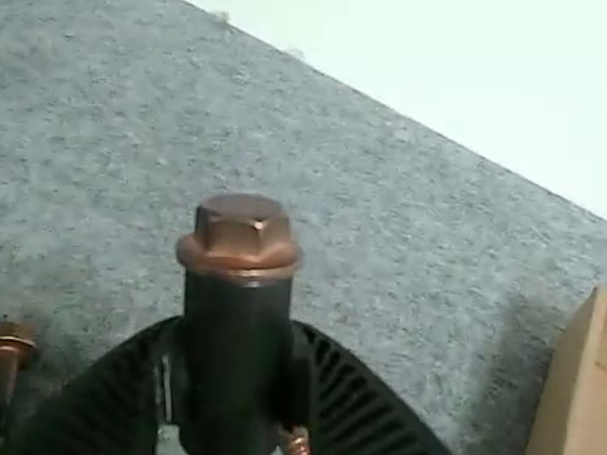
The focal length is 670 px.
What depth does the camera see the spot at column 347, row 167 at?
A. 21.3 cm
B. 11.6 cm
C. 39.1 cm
C. 39.1 cm

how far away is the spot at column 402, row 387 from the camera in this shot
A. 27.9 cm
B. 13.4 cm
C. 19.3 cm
A. 27.9 cm

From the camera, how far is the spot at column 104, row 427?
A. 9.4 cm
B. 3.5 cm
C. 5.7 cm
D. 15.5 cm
A. 9.4 cm

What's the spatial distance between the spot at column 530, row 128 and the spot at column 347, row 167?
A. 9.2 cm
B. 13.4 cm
B. 13.4 cm

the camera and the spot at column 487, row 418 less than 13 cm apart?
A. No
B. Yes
A. No

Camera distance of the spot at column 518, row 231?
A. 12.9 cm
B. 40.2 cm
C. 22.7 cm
B. 40.2 cm

